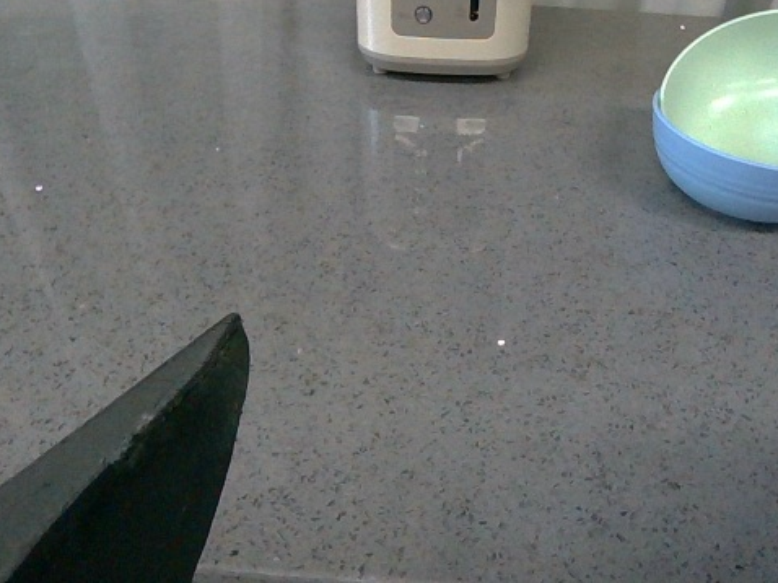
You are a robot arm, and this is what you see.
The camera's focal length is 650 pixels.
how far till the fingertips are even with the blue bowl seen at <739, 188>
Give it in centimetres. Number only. 25.6
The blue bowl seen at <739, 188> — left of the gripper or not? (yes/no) no
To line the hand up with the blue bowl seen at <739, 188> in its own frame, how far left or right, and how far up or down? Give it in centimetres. 16.1 to the right; 11.4 down
